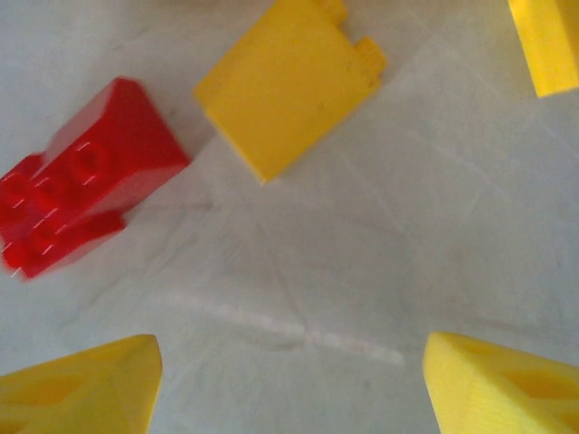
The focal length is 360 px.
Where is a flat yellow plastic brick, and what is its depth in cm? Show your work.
Position in the image: (288, 86)
Opposite edges: (223, 134), (342, 31)
Apparent size = √((342 - 223)² + (134 - 31)²) = 157 px
True size ≈ 3.9 cm
Distance from the camera = focal length · true size / apparent size = 360 · 3.9 / 157 = 8.9 cm
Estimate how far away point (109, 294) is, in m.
0.135
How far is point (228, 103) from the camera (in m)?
0.093
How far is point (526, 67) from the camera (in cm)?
8.9
